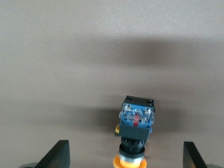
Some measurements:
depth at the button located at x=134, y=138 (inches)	8
